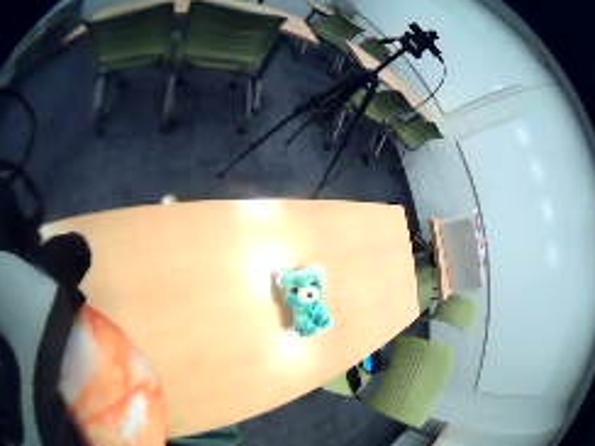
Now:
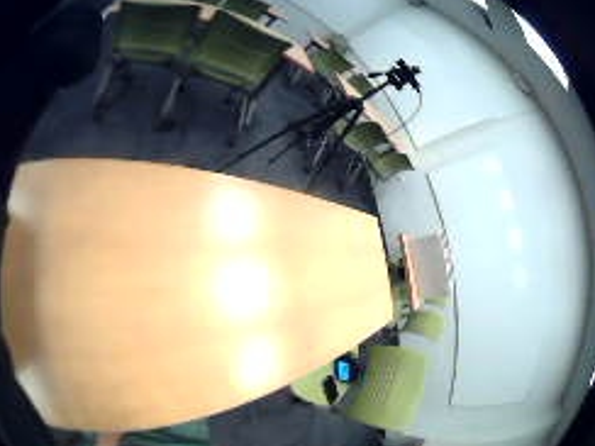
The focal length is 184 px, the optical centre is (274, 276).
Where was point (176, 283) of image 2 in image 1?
[182, 327]
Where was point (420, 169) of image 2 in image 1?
[450, 137]
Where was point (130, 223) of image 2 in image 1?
[129, 276]
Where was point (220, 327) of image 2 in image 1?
[229, 359]
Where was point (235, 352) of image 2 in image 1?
[244, 378]
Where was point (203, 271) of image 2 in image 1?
[206, 312]
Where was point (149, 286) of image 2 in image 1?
[159, 332]
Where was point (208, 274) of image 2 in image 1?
[211, 313]
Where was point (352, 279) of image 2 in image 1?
[373, 286]
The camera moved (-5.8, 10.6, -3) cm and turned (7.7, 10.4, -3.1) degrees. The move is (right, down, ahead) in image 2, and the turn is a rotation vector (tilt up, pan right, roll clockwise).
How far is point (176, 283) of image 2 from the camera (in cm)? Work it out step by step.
In image 1: (182, 327)
Lens distortion: too large to triangulate
Depth ≈ 28.3 cm
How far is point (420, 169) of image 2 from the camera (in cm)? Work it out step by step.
In image 1: (450, 137)
Lens distortion: too large to triangulate
Depth ≈ 164.7 cm
